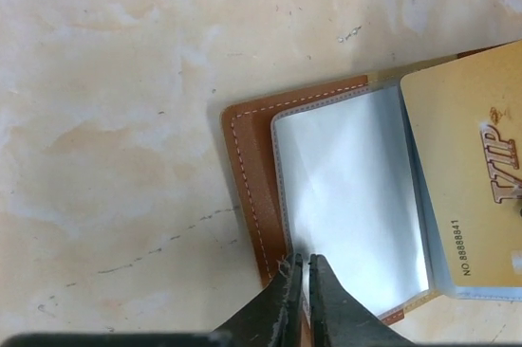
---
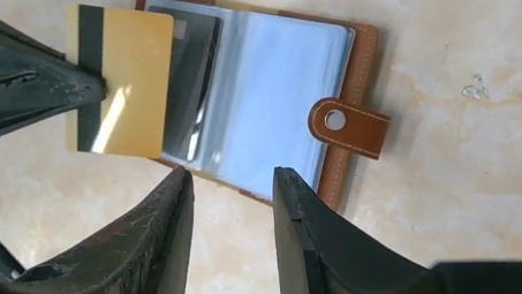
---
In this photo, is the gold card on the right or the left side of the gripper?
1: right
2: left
2
